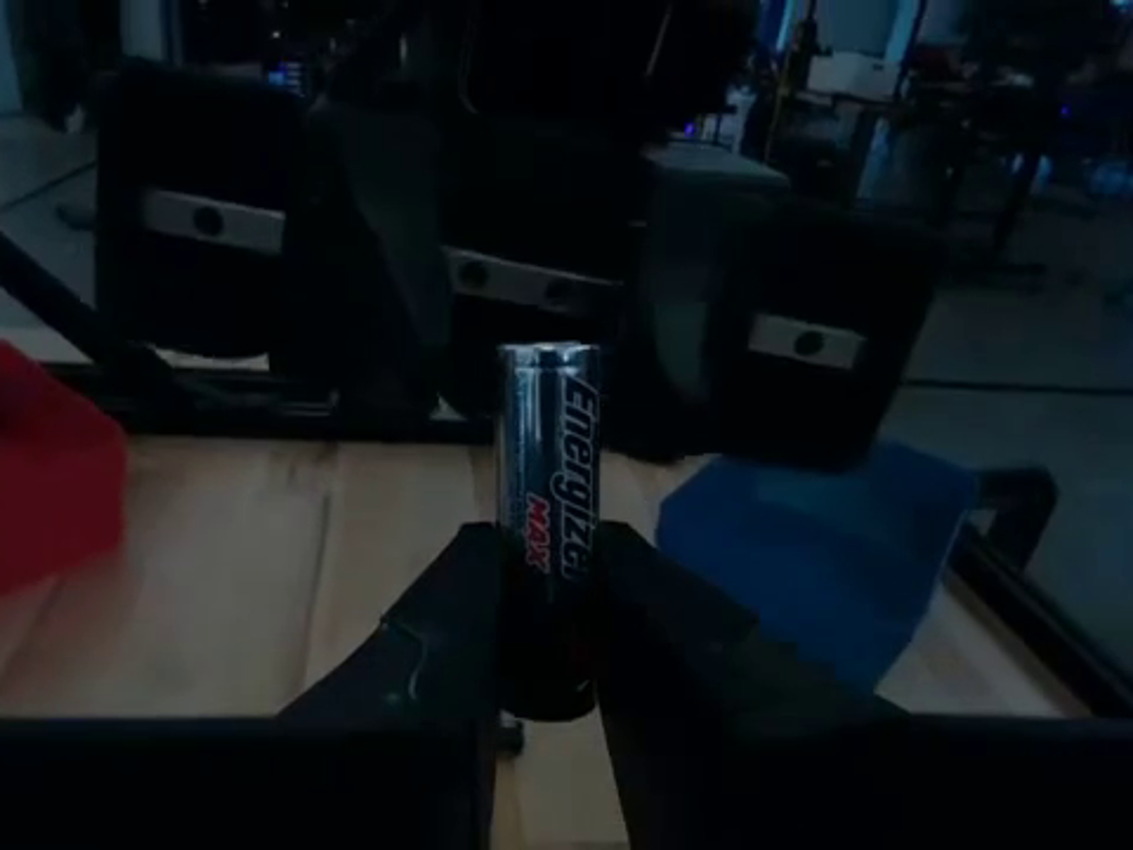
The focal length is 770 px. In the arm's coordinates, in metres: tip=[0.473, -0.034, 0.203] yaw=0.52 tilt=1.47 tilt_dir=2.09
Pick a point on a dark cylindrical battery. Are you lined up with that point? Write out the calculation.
Dark cylindrical battery: at (546, 449)
Spot straight below the gripper: (539, 558)
Error right in the picture: about -0.002 m
Error up in the picture: about -0.007 m (as if seen from straight overhead; perspective puts the point's pixel above the landing spot)
Picture right, in the arm's axes = (cos(yaw), sin(yaw)) = (cos(0.52), sin(0.52)) = (0.868, 0.497)
Picture up, in the arm's axes = (-sin(yaw), cos(yaw)) = (-0.497, 0.868)
Move = error right * picture right + error up * picture up = -0.002 * (0.868, 0.497) + (-0.007) * (-0.497, 0.868) = (0.002, -0.007) m
Goal = tip + move = (0.473, -0.034) + (0.002, -0.007) = (0.475, -0.041) m
Distance to move = sqrt(0.002^2 + (-0.007)^2) = 0.007 m
Lined up (within 0.02 m)? 0.007 < 0.02, so yes
